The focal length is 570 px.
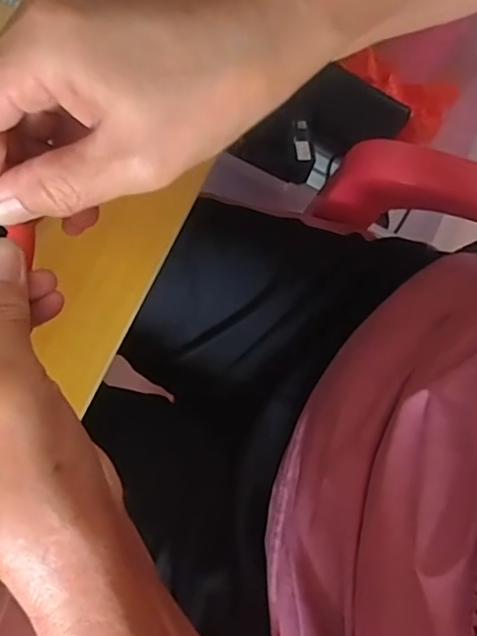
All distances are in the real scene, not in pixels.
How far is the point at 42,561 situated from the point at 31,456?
3.3cm

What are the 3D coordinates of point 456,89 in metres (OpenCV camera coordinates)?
(0.247, -0.263, 0.676)

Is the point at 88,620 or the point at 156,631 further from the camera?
the point at 156,631

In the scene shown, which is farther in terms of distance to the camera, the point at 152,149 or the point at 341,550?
the point at 341,550

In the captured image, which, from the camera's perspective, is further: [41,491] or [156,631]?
[156,631]

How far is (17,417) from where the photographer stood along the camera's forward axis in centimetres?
17.3

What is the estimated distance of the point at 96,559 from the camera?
18.2 centimetres

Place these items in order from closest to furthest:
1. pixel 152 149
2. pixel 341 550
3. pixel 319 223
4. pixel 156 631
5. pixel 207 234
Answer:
pixel 152 149, pixel 156 631, pixel 341 550, pixel 207 234, pixel 319 223

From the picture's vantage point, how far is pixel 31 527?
17.4 centimetres

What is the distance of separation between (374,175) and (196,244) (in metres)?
0.134

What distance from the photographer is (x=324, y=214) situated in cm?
46.7

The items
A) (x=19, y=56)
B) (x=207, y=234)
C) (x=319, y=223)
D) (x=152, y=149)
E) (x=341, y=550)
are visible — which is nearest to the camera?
(x=19, y=56)

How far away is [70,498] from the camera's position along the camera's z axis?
17.8 cm

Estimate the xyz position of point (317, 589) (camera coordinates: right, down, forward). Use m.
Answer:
(0.040, 0.143, 0.318)

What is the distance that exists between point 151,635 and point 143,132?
0.558 feet

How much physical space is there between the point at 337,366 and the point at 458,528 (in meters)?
0.144

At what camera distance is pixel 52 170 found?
0.612ft

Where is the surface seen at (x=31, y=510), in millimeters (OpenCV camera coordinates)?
(-64, 59, 172)

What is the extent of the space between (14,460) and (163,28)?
0.142m

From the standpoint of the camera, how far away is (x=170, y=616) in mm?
216

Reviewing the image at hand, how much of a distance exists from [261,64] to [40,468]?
5.81 inches

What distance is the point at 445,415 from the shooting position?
27.9cm

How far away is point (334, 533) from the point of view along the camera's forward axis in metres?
0.314
